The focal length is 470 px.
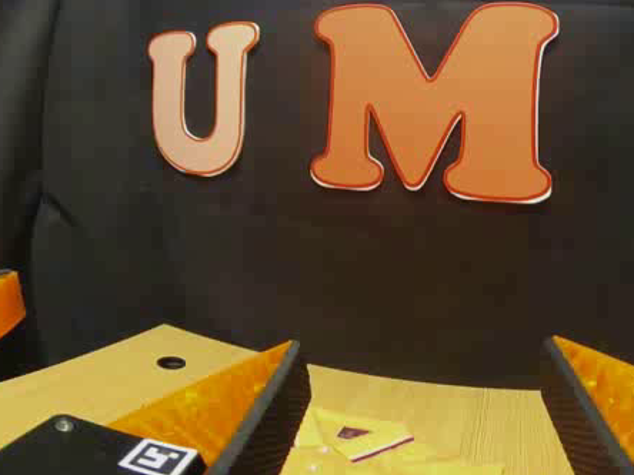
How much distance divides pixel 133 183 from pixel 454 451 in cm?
79.4

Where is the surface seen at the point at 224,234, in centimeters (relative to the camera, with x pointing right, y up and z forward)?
(-16.8, 0.1, 82.6)

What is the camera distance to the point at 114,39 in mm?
815

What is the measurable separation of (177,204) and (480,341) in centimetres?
60.4

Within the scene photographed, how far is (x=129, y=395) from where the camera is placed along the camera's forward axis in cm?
65.0

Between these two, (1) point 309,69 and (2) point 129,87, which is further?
(2) point 129,87

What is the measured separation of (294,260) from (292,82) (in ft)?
1.08

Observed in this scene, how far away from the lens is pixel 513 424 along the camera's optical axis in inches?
22.24

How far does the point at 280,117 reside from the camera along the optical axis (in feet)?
2.30

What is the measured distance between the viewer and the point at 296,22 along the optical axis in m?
0.64

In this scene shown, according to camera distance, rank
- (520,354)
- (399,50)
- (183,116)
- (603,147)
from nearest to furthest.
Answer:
(603,147) < (399,50) < (520,354) < (183,116)

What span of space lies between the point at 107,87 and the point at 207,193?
0.34 metres

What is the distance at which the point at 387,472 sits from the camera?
47.9cm

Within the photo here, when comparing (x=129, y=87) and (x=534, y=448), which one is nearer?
(x=534, y=448)

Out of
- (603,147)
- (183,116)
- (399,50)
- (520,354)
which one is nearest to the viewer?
(603,147)

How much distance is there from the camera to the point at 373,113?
622 mm

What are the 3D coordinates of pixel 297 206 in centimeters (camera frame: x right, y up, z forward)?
(-3.1, 5.6, 73.8)

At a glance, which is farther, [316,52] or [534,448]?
[316,52]

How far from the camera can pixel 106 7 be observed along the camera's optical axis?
0.80 m

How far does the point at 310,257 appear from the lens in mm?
757

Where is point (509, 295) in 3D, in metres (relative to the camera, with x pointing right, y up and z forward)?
(0.273, -0.106, 0.625)

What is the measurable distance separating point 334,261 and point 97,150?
54.8cm

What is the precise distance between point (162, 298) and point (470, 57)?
0.80m
